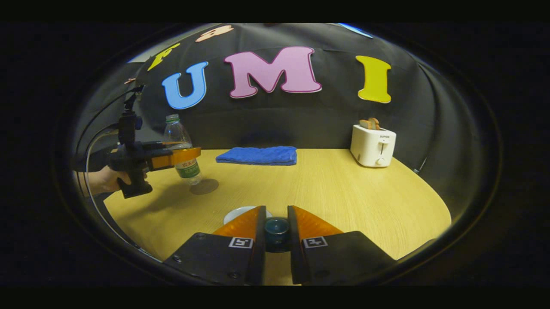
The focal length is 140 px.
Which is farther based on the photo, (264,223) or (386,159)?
(386,159)

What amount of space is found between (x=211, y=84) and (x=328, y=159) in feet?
2.197

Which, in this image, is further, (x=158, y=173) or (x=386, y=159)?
(x=158, y=173)

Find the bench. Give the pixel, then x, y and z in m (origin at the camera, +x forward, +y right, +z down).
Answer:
[326, 185], at (0.377, 0.149, 0.090)

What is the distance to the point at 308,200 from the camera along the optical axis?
0.321 meters

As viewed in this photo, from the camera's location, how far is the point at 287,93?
20.36 inches

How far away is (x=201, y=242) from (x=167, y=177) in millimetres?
611

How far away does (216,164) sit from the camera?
0.581 m

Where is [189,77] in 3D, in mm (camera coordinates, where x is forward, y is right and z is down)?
(481, -442, -468)

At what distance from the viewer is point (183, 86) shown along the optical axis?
509 millimetres

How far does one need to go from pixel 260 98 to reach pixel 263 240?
0.591 meters

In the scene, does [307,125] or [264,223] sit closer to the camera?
[264,223]

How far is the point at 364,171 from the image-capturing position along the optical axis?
42.4cm

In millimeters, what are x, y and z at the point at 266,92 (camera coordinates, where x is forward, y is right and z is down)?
(526, -39, -316)

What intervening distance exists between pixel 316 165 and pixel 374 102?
0.432m

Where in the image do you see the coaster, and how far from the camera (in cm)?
[204,186], 41.1 cm

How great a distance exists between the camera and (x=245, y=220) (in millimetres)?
107

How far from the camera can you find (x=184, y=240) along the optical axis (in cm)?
18.8

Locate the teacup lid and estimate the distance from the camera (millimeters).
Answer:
(276, 226), 107 millimeters

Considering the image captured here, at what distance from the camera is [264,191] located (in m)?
0.377
